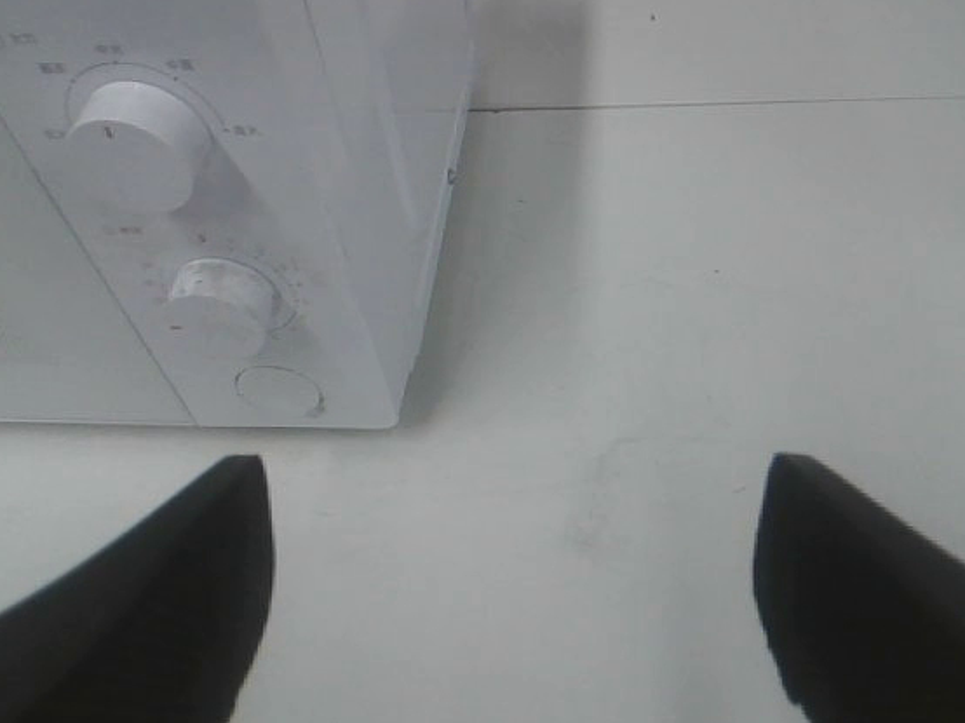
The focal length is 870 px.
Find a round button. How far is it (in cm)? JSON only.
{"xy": [138, 143], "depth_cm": 24.9}
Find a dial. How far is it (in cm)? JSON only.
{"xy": [223, 307], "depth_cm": 30.2}
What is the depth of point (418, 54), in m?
0.413
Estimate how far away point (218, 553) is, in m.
0.103
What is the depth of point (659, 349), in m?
0.423
